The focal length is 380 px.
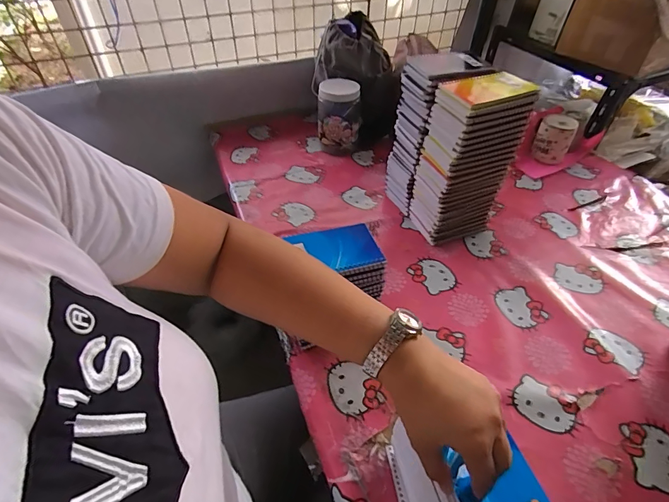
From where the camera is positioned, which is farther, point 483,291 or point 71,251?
point 483,291

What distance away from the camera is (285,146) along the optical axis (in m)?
0.998

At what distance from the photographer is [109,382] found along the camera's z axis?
218 mm

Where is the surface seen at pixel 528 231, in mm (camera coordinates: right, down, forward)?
(391, -40, 776)

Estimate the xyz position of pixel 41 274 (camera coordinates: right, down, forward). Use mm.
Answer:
(-162, 13, 213)

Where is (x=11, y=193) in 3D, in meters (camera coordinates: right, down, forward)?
(-0.177, -0.032, 0.211)

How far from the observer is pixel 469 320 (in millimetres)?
625

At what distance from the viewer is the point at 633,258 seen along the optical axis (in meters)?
0.725

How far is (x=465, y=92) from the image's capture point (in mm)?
574

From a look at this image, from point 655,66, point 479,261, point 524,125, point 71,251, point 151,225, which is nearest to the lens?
point 71,251

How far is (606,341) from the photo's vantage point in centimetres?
59.4

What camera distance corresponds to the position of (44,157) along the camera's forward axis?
236 mm

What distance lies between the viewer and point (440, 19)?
114.6cm

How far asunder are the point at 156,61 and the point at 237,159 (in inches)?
11.79

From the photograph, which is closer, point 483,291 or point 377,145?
point 483,291

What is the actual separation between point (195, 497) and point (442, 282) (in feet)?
1.750

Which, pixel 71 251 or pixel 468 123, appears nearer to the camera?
pixel 71 251

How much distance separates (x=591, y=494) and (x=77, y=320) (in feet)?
1.843

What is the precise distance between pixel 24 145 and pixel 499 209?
791 mm

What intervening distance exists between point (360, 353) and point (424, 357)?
54mm

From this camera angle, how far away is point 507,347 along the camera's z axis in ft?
1.933

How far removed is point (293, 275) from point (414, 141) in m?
0.455

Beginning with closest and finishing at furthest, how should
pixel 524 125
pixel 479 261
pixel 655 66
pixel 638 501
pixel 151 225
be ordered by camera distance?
pixel 151 225 < pixel 638 501 < pixel 524 125 < pixel 479 261 < pixel 655 66
